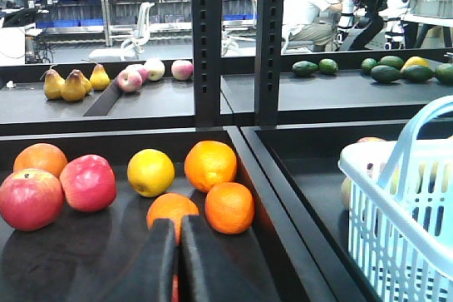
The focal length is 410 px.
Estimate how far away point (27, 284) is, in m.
0.523
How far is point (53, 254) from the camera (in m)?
0.581
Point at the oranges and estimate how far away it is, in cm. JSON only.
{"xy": [210, 165], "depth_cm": 69.2}
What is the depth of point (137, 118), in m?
0.941
